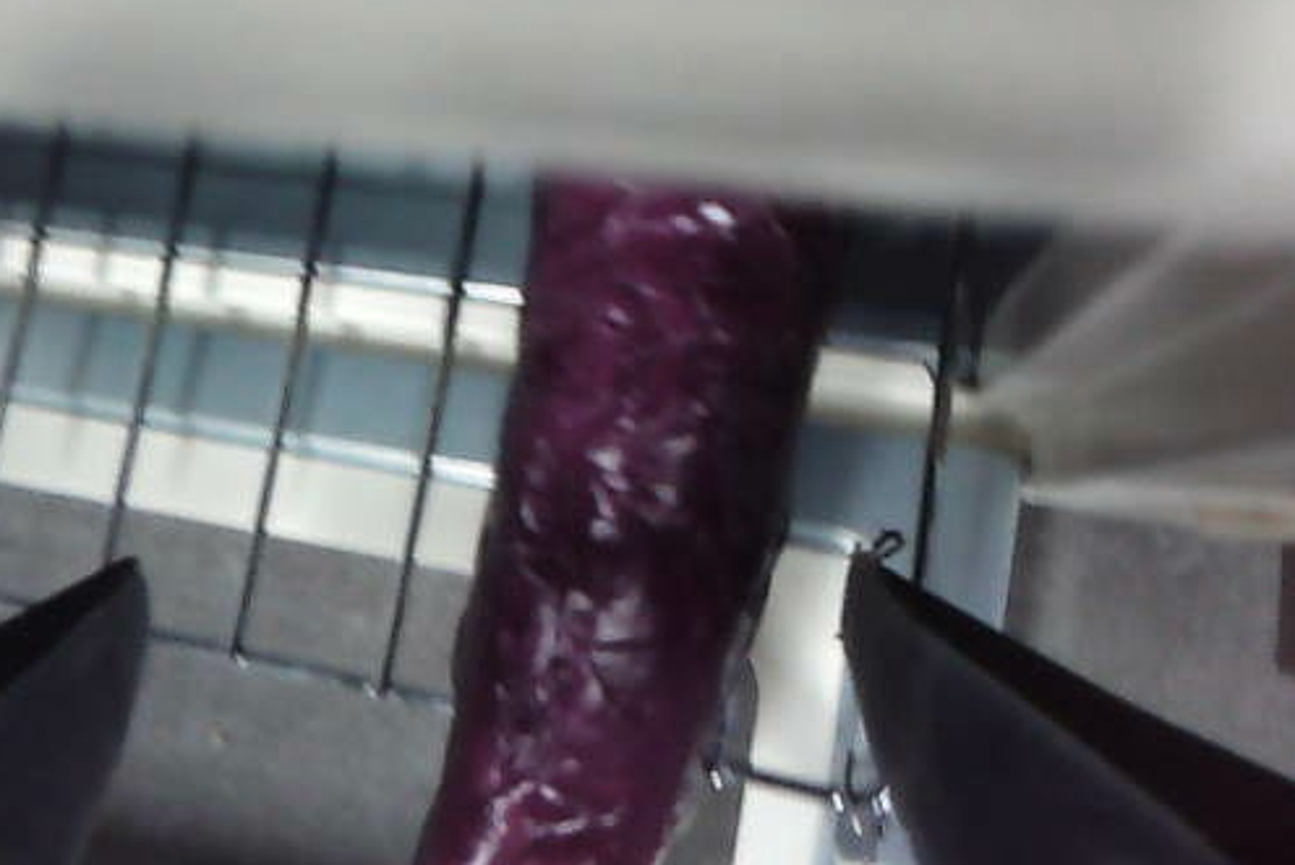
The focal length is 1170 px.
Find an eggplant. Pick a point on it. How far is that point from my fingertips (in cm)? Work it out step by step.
Where the fingertips would meet: pixel (508, 589), depth ≈ 13.4 cm
Eggplant: pixel (630, 573), depth ≈ 12.6 cm
Forward = object depth − fingertip depth = 12.6 − 13.4 = -0.8 cm
Right of the fingertips ≈ 1.3 cm
Down from the fingertips ≈ -0.3 cm
Distance = √(forward² + right² + down²) = √((-0.8)² + 1.3² + (-0.3)²) = 1.6 cm
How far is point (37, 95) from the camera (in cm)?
10.9
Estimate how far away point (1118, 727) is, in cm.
9.5
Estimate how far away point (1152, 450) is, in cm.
13.3
